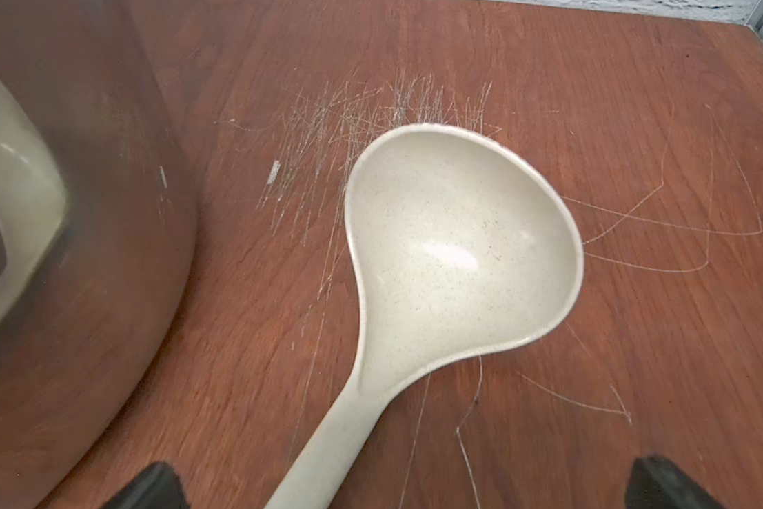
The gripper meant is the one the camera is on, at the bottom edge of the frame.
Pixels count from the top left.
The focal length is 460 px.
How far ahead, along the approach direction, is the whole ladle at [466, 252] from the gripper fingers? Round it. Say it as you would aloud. Five inches.
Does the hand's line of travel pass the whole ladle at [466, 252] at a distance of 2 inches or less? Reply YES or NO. YES.
